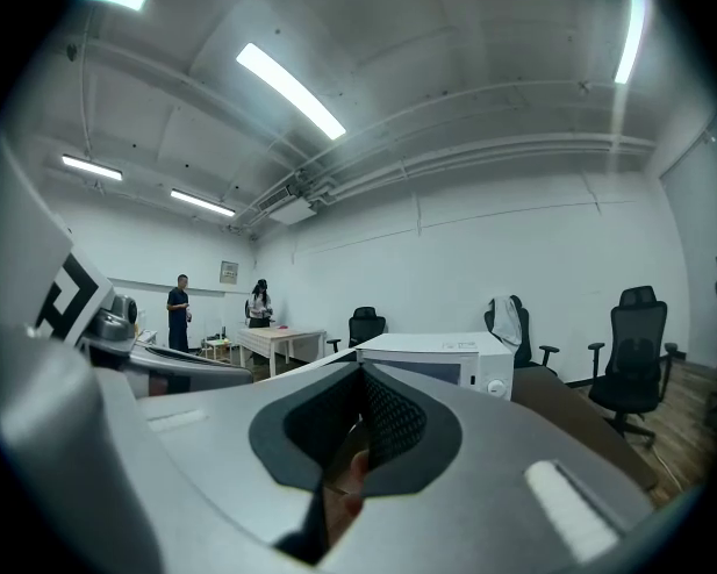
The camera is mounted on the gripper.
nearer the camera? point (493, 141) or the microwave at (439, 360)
In the comparison between point (493, 141) and the microwave at (439, 360), the closer to the camera is the microwave at (439, 360).

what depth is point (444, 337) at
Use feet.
From where the picture was taken, point (444, 337) is about 2 feet away.

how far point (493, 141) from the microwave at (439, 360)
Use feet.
The distance from point (493, 141) to the microwave at (439, 360) is 7 feet.

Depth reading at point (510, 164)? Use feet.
From where the picture was taken, point (510, 164) is about 5 feet away.

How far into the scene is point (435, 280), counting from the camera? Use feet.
Along the camera's viewing axis, point (435, 280) is 7 feet out.

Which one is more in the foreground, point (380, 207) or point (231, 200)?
From the camera's viewpoint, the closer of point (380, 207) and point (231, 200) is point (380, 207).

